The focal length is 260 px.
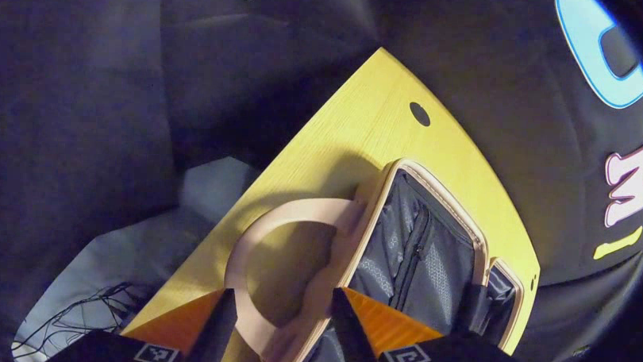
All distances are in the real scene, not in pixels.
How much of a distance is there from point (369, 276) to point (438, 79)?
1.636 ft

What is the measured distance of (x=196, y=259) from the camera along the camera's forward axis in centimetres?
18.7

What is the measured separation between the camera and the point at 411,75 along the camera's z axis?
52.2 cm

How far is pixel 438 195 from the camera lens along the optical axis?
0.271m

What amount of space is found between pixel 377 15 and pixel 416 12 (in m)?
0.092

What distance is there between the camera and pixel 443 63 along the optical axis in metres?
0.446

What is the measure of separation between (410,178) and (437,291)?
15.0 centimetres

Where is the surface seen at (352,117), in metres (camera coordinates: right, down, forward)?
(0.047, -0.104, 0.360)

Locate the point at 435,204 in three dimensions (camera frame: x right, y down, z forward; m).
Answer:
(0.131, 0.030, 0.273)

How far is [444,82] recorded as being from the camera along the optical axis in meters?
0.486

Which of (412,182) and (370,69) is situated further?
(370,69)

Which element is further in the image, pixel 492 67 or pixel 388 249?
pixel 492 67

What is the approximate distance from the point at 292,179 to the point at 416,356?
23.2 cm

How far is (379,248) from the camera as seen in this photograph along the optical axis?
0.725ft

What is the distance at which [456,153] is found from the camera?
1.577 feet

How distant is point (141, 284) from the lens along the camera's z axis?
1.897 ft

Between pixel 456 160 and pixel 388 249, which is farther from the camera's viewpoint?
pixel 456 160

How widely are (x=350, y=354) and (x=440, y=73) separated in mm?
574

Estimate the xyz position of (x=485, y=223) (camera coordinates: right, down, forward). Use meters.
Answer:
(0.348, 0.100, 0.453)

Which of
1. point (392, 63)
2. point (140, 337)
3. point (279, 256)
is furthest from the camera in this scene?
point (392, 63)

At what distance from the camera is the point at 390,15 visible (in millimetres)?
421

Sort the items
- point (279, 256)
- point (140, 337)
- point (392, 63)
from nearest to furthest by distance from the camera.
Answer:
point (140, 337)
point (279, 256)
point (392, 63)

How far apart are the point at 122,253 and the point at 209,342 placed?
2.537 ft
